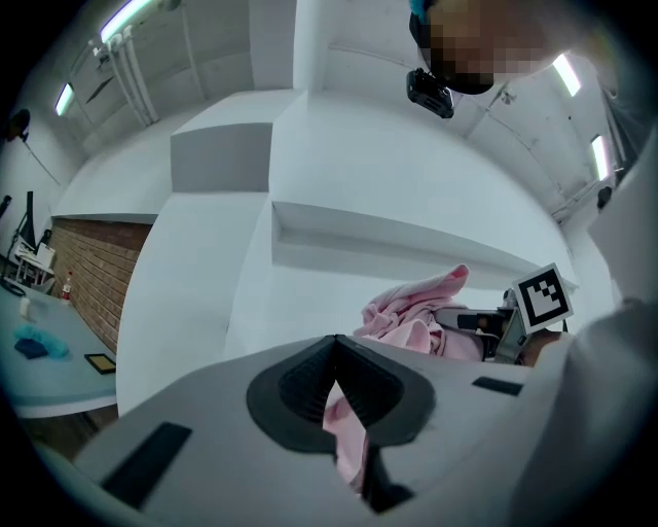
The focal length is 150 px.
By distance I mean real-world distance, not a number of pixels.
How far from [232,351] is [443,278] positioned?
1.379 feet

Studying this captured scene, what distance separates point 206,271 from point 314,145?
57.3 centimetres

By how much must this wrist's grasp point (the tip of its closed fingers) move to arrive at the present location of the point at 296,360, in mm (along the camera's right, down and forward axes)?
(-26, -1, -37)

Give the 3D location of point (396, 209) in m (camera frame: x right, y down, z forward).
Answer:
(0.219, -0.172, 0.480)

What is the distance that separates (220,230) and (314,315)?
371mm

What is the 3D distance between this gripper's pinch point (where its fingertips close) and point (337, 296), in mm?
410

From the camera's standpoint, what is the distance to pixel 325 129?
554 mm

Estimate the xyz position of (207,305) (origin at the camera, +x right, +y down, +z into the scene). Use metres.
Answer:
(-0.268, 0.096, 0.279)

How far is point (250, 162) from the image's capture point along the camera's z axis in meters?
0.370

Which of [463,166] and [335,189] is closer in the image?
[335,189]

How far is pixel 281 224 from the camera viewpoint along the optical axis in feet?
1.815

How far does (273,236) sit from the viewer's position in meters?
0.515

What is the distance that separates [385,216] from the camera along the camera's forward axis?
462mm

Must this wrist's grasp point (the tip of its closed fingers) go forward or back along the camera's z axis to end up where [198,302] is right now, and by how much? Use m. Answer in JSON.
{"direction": "forward", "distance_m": 0.169}

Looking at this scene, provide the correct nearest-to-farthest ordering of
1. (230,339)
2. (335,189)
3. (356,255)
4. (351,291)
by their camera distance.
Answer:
(230,339)
(335,189)
(351,291)
(356,255)

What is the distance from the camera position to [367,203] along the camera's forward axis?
1.552 feet

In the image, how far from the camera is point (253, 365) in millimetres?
65

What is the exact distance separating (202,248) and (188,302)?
0.136 metres

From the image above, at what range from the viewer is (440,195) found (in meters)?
0.554

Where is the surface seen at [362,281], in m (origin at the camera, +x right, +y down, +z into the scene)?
(0.115, 0.073, 0.545)

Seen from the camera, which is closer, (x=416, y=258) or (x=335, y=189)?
(x=335, y=189)

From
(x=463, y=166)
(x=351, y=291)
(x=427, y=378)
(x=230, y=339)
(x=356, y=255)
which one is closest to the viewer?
(x=427, y=378)

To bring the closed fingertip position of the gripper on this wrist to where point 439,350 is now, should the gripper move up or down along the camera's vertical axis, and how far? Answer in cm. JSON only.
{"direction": "down", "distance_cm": 7.9}

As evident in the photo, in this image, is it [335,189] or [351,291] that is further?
[351,291]

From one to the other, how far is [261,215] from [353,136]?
55.1 centimetres

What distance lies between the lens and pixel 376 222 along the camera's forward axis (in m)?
0.488

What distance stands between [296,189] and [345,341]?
472mm
